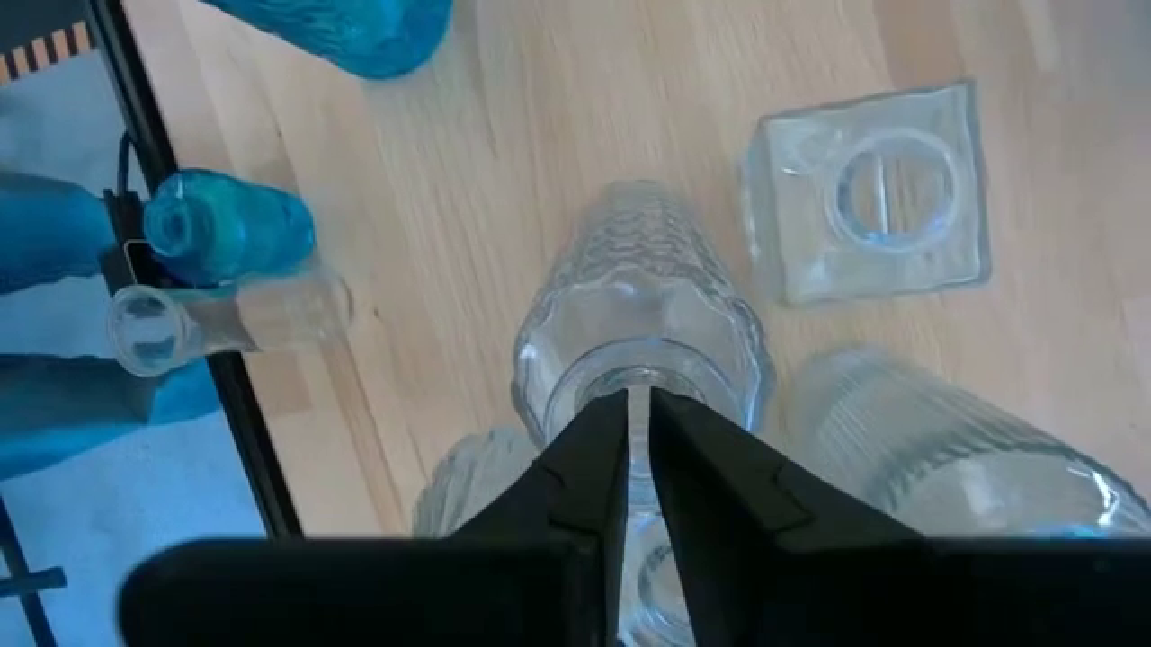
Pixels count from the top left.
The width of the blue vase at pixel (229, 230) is 6.3 cm.
